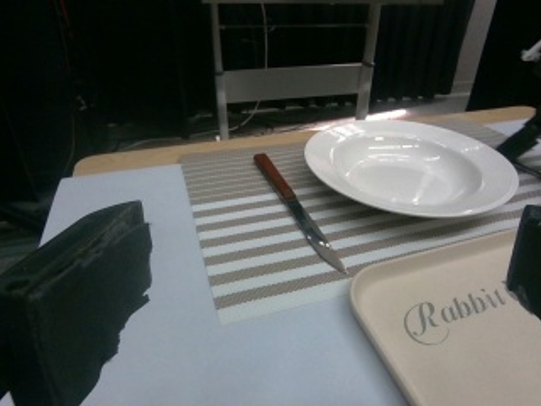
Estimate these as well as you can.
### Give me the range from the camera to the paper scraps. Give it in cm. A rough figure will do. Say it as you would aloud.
not in the image

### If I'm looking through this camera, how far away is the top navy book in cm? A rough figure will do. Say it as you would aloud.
can't see any top navy book

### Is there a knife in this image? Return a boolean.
true

